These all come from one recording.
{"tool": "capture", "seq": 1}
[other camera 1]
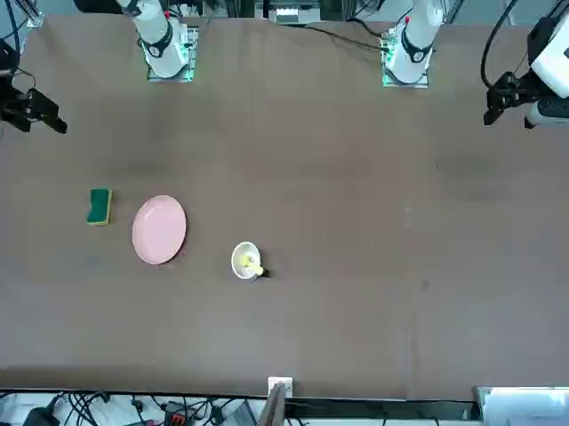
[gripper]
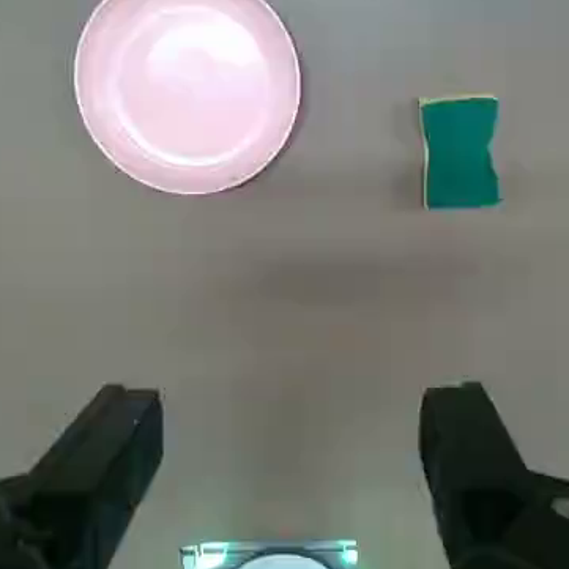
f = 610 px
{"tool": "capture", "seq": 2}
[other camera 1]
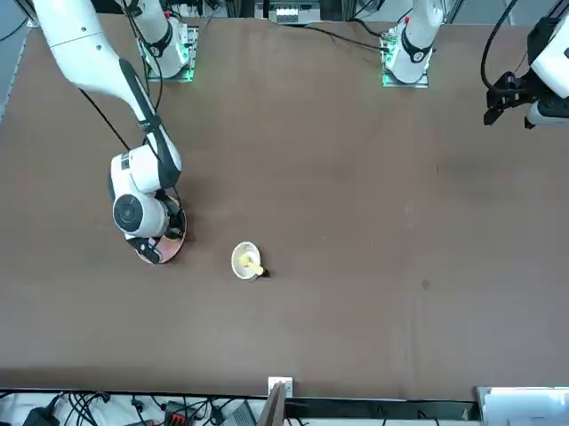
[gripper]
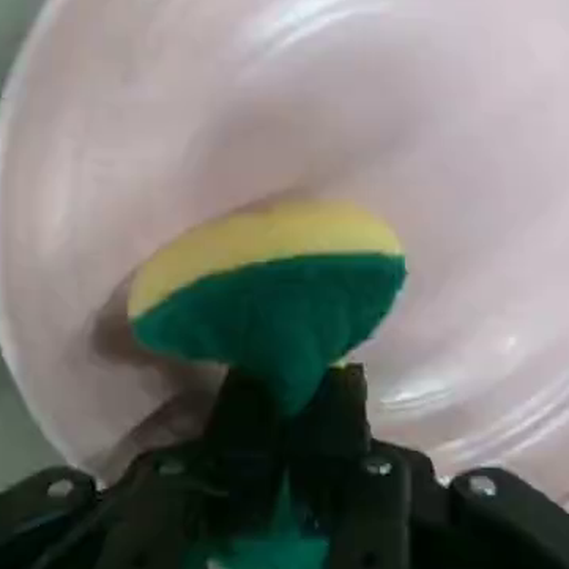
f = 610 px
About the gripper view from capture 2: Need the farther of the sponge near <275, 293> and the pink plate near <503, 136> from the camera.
The pink plate is further away.
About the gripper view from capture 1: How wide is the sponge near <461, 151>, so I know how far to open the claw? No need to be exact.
Around 0.06 metres, I'd say.
